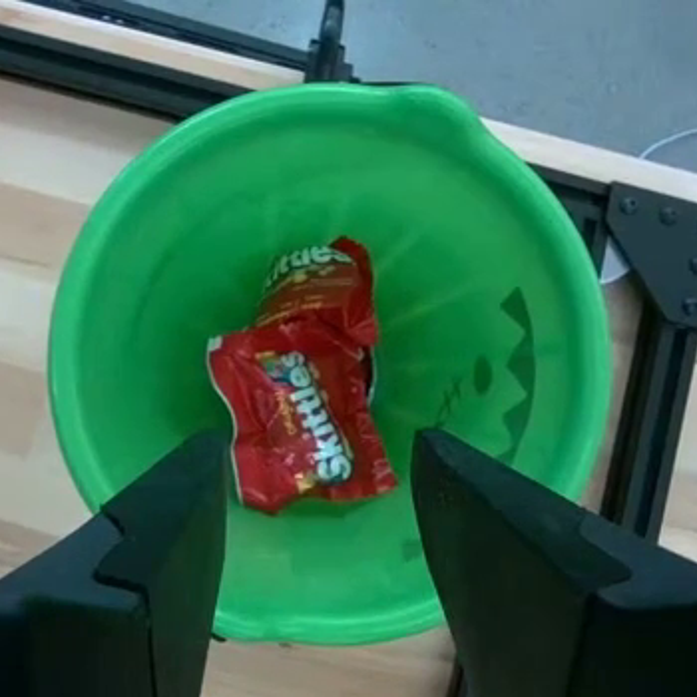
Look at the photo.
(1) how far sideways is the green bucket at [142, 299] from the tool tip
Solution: Roughly 58 millimetres to the left for the green bucket at [142, 299].
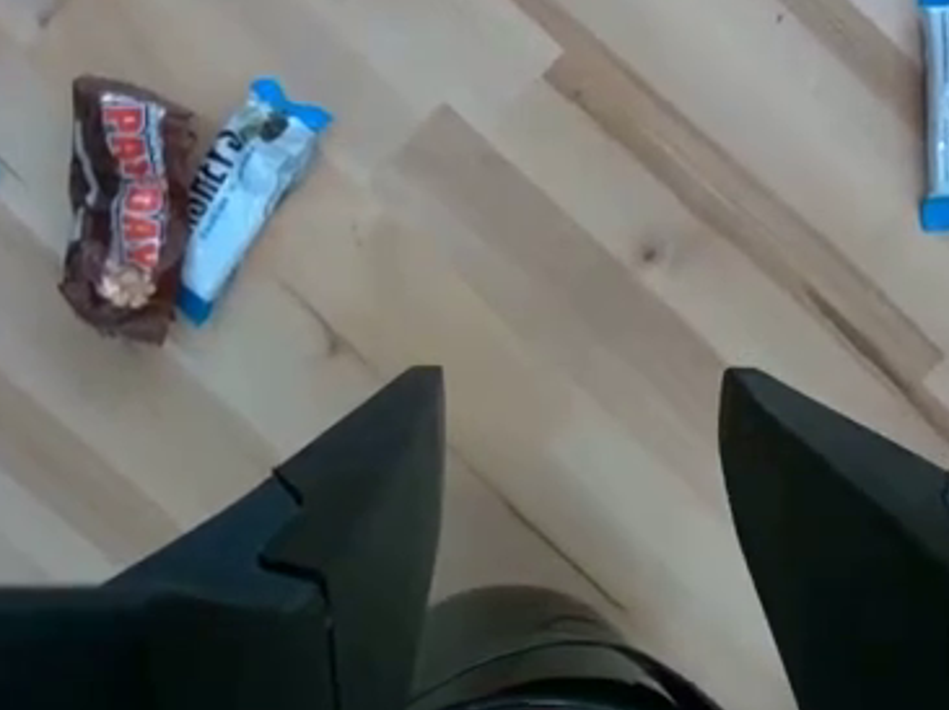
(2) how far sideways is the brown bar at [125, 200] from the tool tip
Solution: Roughly 142 millimetres to the left for the brown bar at [125, 200].
